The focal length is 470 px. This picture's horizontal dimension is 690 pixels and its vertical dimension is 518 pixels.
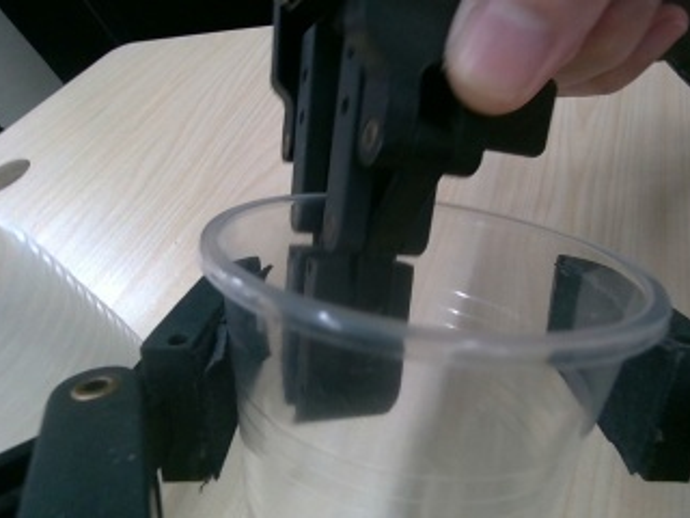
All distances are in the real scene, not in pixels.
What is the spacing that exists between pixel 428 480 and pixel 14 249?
133mm

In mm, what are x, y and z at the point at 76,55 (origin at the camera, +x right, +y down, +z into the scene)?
(-713, -543, 1262)

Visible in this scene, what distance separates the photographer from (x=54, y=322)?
0.463 feet

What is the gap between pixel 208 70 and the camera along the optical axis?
1.460 feet

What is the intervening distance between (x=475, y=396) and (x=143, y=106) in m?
0.446

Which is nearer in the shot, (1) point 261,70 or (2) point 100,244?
(2) point 100,244

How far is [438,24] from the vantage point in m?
0.080

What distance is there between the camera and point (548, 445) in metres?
0.066

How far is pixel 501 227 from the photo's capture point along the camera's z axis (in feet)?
0.399

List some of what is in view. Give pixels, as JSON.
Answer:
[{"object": "clear plastic cup", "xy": [430, 322]}]

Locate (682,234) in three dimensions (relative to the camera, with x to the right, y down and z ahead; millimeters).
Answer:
(143, -11, 192)

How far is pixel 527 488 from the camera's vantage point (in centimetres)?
6.8

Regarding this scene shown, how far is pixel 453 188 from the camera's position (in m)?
0.248

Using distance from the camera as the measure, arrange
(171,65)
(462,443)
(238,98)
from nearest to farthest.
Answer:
(462,443)
(238,98)
(171,65)

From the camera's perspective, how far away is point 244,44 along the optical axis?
466mm

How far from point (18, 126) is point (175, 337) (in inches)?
20.48

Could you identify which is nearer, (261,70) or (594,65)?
(594,65)

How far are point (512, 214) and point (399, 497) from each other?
183mm
